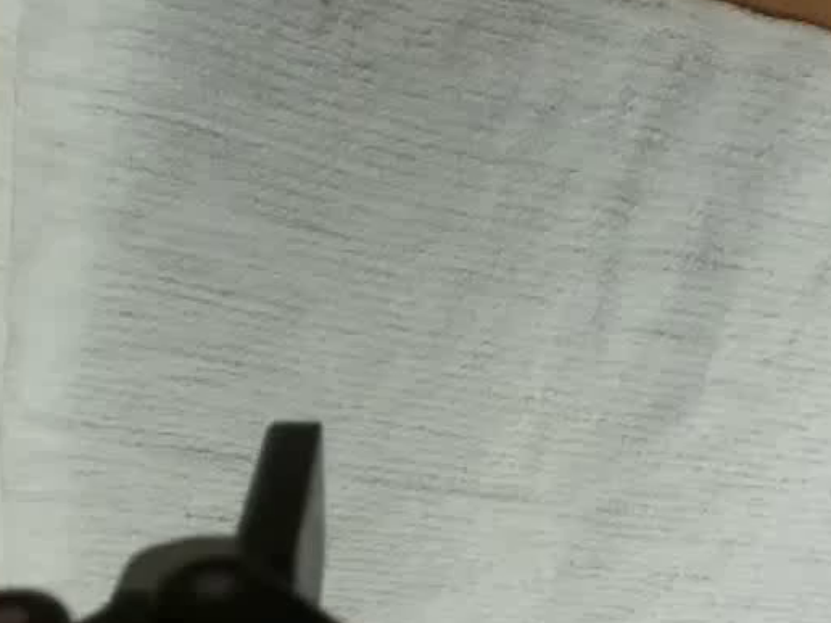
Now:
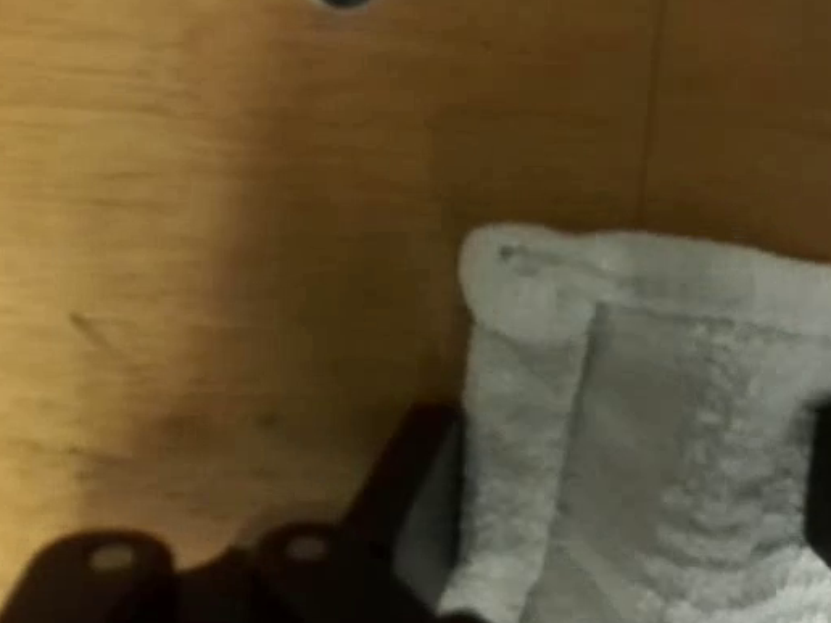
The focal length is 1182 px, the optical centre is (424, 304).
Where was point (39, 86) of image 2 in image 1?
out of view
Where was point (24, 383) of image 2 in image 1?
out of view
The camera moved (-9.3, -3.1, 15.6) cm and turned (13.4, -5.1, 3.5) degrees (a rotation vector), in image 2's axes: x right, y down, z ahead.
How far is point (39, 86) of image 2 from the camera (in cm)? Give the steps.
In image 1: out of view, so can't triangulate
Estimated depth ≈ 14.5 cm
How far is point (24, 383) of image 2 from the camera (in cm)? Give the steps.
In image 1: out of view, so can't triangulate
Estimated depth ≈ 15.7 cm
